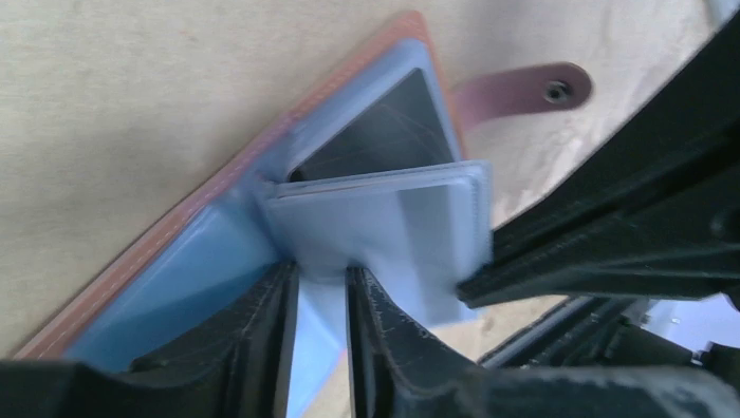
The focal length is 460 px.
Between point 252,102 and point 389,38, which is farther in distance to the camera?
point 389,38

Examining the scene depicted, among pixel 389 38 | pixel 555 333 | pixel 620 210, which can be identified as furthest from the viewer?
pixel 555 333

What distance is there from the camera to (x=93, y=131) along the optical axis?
0.331ft

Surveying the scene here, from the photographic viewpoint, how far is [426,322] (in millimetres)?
166

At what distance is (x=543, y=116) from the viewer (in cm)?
24.1

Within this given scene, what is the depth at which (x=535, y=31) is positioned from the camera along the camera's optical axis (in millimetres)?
210

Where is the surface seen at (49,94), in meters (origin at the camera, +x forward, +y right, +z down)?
(0.093, -0.069, -0.025)

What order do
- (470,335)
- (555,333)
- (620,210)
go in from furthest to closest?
(555,333) → (470,335) → (620,210)

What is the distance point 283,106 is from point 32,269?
0.252ft

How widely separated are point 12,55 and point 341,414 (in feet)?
0.60

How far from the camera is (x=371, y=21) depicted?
0.14m

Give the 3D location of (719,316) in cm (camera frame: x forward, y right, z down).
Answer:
(62.9, 46.5, 14.3)

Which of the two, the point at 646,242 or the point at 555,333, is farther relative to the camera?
the point at 555,333

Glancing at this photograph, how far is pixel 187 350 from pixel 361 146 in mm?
83

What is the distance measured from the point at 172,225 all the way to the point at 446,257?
0.08m

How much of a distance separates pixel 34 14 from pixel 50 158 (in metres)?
0.03

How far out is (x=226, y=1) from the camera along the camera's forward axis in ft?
0.37

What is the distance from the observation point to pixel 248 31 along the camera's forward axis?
4.67 inches

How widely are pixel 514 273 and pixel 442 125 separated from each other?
0.05m

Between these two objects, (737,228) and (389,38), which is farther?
(389,38)

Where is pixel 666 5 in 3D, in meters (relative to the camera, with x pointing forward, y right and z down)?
(0.302, 0.193, -0.133)

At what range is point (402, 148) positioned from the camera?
0.483 feet

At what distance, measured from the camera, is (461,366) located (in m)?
0.07
